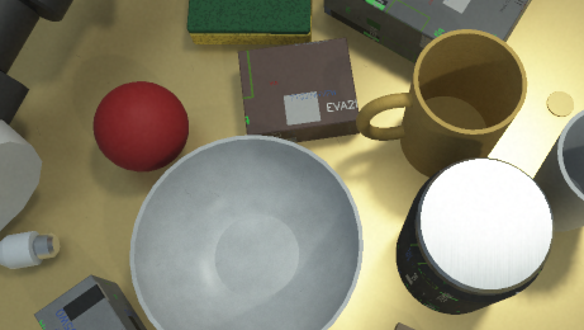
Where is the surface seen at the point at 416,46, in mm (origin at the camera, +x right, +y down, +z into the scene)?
(98, -93, 495)

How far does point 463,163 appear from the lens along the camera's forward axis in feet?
1.197

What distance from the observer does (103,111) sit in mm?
464

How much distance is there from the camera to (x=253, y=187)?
491 mm

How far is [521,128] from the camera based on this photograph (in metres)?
0.499

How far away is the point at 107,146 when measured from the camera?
46.5 centimetres

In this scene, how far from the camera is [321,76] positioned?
1.614 feet

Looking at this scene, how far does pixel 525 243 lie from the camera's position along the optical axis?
34.8cm

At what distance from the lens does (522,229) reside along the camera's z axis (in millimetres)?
351

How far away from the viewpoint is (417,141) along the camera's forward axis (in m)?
0.446
